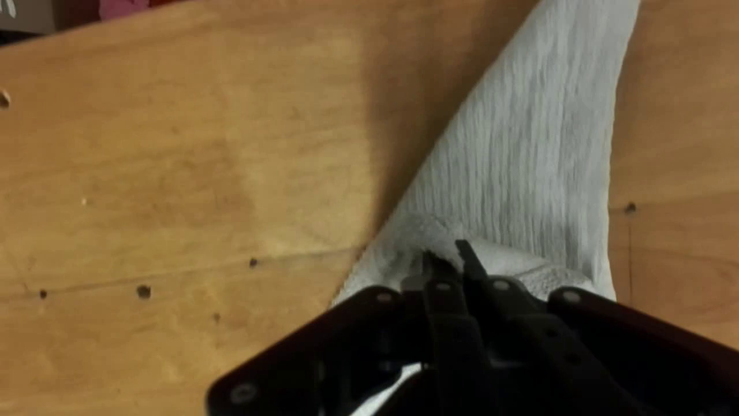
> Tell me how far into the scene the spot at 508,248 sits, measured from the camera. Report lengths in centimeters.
It's roughly 21 cm from the lens.
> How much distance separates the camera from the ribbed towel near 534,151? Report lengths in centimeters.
Maybe 20 cm.
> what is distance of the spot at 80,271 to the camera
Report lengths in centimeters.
27 cm from the camera.
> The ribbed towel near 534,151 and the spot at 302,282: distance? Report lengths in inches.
6 in or so.
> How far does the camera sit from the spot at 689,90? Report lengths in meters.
Estimated at 0.20 m.
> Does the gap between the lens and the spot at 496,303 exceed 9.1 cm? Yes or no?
yes
